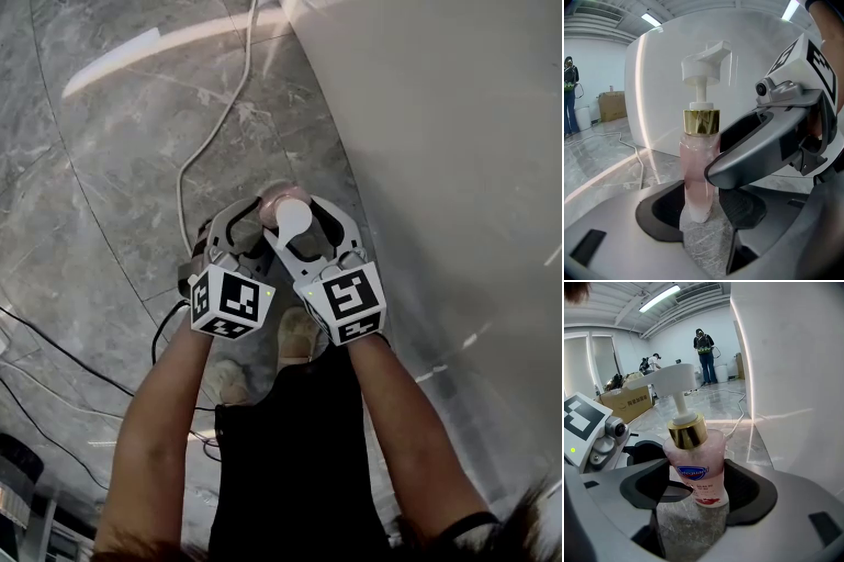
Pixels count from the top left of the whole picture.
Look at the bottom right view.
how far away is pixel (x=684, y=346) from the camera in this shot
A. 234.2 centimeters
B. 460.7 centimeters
A
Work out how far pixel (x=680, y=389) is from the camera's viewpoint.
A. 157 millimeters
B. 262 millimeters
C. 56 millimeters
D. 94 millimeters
D
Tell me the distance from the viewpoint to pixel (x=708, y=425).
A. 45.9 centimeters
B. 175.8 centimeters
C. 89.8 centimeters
A
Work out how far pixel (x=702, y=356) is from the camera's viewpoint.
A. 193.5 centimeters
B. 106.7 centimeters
A
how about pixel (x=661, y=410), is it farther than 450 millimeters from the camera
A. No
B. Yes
B
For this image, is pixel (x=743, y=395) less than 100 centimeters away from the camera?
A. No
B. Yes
B
